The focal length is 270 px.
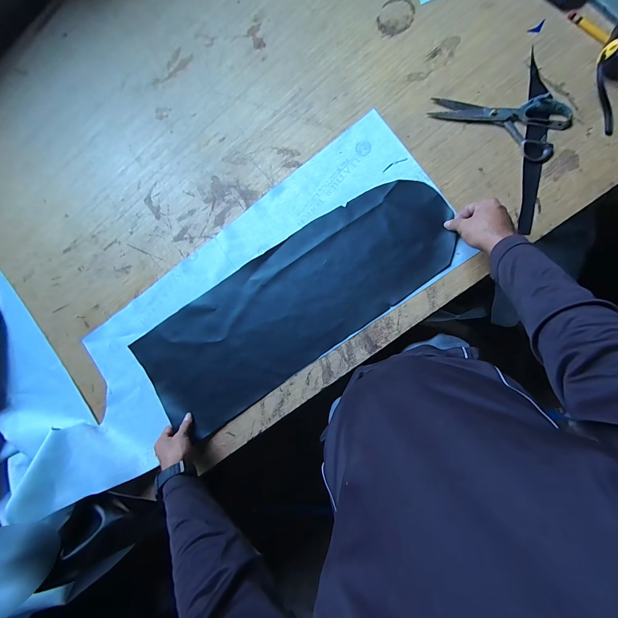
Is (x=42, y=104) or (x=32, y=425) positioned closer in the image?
(x=42, y=104)

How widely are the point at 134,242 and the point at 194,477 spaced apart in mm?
552

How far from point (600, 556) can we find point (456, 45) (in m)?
0.783

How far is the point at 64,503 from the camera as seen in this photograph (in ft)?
2.046

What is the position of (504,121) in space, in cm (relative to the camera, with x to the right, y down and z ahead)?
(37.2, -35.8, 50.6)

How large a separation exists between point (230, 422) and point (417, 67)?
34.10 inches

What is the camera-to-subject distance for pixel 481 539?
168 mm

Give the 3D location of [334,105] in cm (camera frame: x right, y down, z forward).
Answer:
(5.6, -43.9, 57.2)

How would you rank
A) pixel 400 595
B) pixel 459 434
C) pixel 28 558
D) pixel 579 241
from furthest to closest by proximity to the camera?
pixel 579 241, pixel 28 558, pixel 459 434, pixel 400 595

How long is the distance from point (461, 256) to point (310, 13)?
2.064 feet

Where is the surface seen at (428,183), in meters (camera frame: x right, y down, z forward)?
(0.242, -0.254, 0.538)

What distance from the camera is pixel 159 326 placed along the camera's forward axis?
2.110 feet

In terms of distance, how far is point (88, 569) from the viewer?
66.1 centimetres

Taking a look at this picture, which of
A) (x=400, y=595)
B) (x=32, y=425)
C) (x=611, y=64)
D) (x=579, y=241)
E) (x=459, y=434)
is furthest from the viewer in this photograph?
(x=579, y=241)

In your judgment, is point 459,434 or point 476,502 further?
point 459,434

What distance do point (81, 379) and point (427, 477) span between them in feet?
2.697

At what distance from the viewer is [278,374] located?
0.591 m

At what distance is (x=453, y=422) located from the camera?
0.806 ft

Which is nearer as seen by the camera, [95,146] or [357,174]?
[357,174]

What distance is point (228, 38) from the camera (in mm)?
612

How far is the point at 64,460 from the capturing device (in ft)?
2.068

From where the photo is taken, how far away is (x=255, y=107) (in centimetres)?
60.3

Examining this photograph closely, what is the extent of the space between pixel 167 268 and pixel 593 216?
142.1cm
